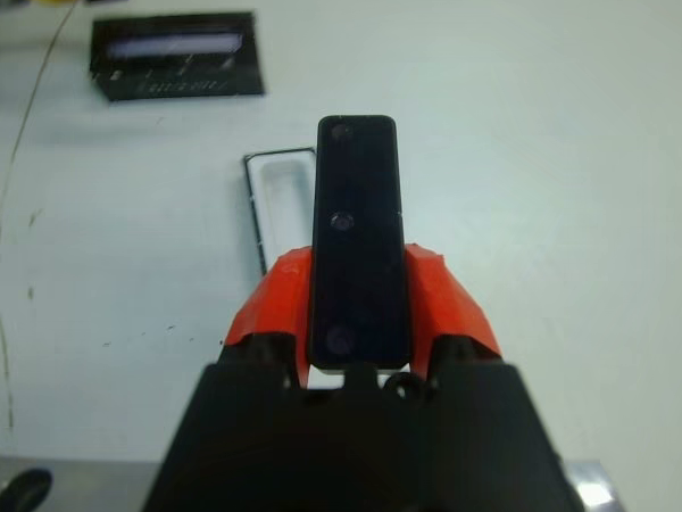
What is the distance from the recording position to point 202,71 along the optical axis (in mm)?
234

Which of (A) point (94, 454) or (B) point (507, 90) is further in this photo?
(B) point (507, 90)

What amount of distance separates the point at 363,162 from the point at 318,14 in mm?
231

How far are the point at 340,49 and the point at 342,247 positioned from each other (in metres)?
0.231

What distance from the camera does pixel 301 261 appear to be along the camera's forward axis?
0.345 ft

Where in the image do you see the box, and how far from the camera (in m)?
(279, 207), 0.217 m

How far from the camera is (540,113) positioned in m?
0.280

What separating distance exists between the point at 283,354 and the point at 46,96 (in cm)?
28.2

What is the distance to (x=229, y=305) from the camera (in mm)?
209

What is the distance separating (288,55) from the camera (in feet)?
0.888

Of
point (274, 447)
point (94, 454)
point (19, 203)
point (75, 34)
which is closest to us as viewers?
point (274, 447)

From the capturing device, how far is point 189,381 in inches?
7.66

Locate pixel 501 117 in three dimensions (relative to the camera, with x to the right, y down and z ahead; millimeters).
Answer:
(129, -110, 275)

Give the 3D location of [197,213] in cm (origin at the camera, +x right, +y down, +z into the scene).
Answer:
(-9.2, -2.7, 22.6)

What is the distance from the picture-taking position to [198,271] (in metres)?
0.214

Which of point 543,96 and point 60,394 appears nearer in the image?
point 60,394

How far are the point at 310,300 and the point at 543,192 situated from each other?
0.236 m

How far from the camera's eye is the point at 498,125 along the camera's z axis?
272 millimetres
